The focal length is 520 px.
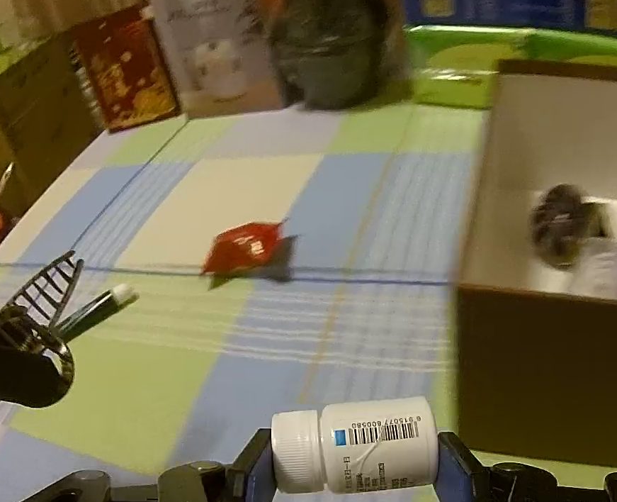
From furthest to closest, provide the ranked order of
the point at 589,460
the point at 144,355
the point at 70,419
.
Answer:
the point at 144,355 > the point at 70,419 > the point at 589,460

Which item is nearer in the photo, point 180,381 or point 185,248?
point 180,381

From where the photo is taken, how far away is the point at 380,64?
57.6 centimetres

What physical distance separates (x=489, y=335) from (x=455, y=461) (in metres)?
0.09

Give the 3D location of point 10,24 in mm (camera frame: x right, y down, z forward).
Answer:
(-845, -662, 1239)

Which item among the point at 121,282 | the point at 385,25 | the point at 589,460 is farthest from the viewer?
the point at 385,25

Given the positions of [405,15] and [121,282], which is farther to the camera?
[405,15]

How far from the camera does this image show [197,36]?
580mm

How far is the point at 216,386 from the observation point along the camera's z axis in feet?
1.07

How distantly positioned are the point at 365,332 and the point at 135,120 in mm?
491

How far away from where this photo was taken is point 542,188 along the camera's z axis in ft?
1.32

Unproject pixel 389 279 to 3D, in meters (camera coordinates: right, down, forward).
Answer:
(0.057, 0.019, 0.370)

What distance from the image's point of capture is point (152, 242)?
471 mm

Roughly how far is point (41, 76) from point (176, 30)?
2.874ft

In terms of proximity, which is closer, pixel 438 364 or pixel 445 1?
pixel 438 364

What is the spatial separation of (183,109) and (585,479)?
1.981ft

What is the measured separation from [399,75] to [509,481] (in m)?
0.61

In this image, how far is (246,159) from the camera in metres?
0.55

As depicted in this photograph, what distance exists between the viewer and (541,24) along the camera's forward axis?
1.473 feet

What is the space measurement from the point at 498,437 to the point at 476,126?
35.7 cm

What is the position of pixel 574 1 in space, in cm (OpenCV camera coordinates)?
(24.2, -24.4, 41.8)

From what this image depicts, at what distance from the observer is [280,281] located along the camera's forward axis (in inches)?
15.42

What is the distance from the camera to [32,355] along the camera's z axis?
0.625ft
